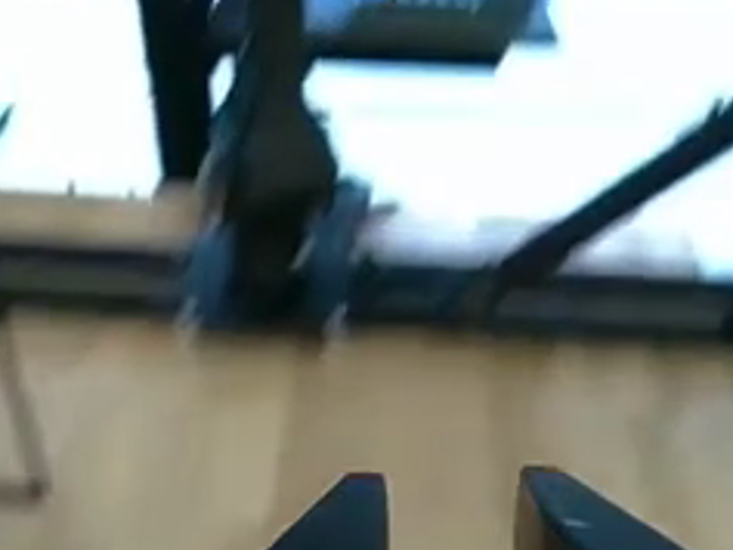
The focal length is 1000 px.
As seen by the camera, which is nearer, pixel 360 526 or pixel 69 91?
pixel 360 526

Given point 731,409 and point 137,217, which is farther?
point 137,217

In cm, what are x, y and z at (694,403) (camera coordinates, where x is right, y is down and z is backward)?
(23.1, 9.1, -70.3)

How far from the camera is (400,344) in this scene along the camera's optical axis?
74.1 centimetres

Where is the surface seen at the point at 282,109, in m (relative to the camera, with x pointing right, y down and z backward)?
(-0.054, -0.106, -0.658)

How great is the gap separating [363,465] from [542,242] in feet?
0.677

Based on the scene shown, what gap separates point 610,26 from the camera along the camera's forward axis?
3.051 metres

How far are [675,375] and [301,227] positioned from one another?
0.958 ft

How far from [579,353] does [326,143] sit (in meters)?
0.243

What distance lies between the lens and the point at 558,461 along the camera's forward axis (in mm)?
651

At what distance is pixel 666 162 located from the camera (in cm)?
66.4

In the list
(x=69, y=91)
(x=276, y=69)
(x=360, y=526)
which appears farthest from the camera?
(x=69, y=91)

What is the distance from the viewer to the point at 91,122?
258.3 centimetres

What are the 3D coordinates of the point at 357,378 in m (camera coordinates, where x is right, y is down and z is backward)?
(-0.007, 0.074, -0.711)

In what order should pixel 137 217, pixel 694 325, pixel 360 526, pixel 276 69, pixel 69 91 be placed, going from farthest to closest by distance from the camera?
pixel 69 91 → pixel 137 217 → pixel 694 325 → pixel 276 69 → pixel 360 526

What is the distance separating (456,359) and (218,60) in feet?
1.646

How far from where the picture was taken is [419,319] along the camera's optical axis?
75.5 centimetres

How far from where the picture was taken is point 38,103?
103.33 inches

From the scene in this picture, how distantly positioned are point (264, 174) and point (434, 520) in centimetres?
25.5

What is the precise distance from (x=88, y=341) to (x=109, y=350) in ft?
0.069

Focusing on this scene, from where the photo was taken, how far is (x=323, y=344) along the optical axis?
73.8 centimetres

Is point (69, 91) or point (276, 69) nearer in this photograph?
point (276, 69)

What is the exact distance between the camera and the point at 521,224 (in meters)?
0.846
